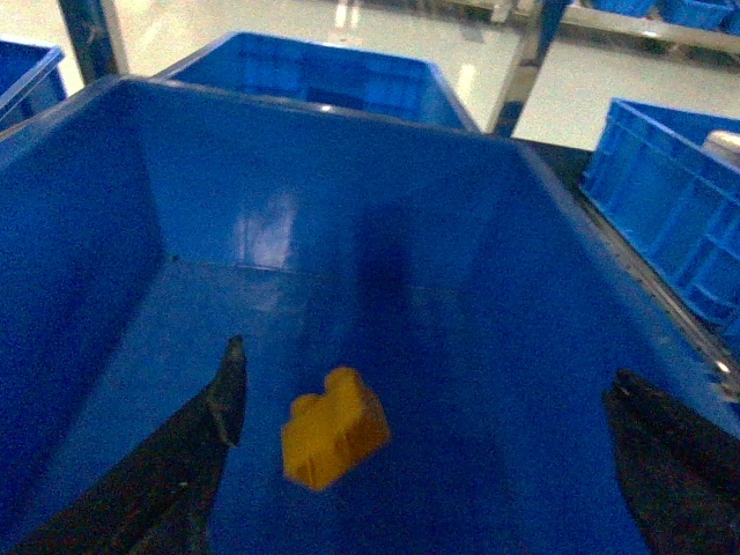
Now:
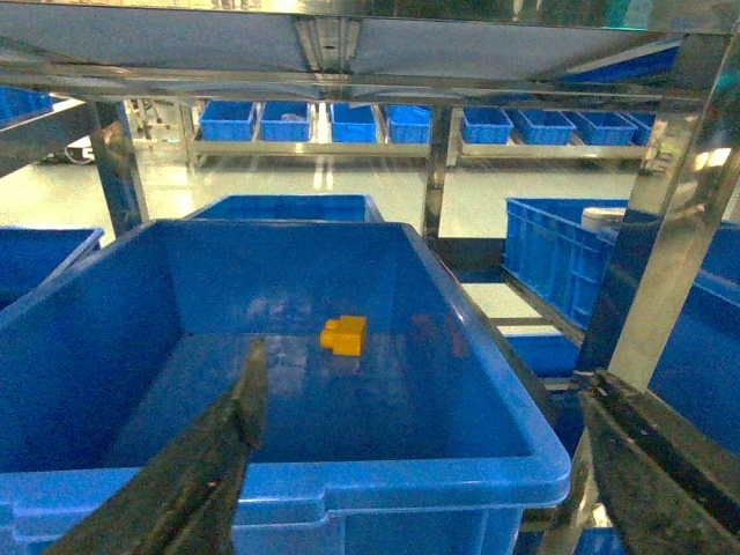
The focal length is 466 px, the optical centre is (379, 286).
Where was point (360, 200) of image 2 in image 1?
[420, 68]
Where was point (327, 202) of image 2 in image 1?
[375, 65]
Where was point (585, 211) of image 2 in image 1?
[715, 135]
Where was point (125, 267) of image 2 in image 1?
[53, 174]
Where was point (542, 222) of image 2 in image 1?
[672, 149]
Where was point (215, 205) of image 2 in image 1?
[219, 46]
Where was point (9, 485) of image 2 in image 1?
out of view
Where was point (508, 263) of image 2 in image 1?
[590, 186]
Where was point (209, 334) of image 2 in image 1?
[202, 261]
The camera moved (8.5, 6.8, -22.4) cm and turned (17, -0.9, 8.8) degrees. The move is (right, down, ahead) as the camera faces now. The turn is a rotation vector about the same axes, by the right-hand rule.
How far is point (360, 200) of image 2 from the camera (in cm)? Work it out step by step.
Same point in image 1: (420, 68)
Lens distortion: small
Without the rotation = (420, 68) rotated by (-17, 0.9, -8.8) degrees = (403, 216)
Parallax in x = 403 - 360 = 43 px
Pixels from centre = 403 - 379 = 24 px
Depth = (focal length * move right - pixels from centre * move ahead) / parallax = (466 * 8.5 - 24 * (-22.4)) / 43 = (3961 - (-537.6)) / 43 = 4498.6 / 43 = 104.6 cm
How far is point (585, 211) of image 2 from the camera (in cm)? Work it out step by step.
Same point in image 1: (715, 135)
Lens distortion: small
Without the rotation = (715, 135) rotated by (-17, 0.9, -8.8) degrees = (689, 230)
Parallax in x = 689 - 585 = 104 px
Pixels from centre = 689 - 379 = 310 px
Depth = (focal length * move right - pixels from centre * move ahead) / parallax = (466 * 8.5 - 310 * (-22.4)) / 104 = (3961 - (-6944)) / 104 = 10905 / 104 = 104.9 cm
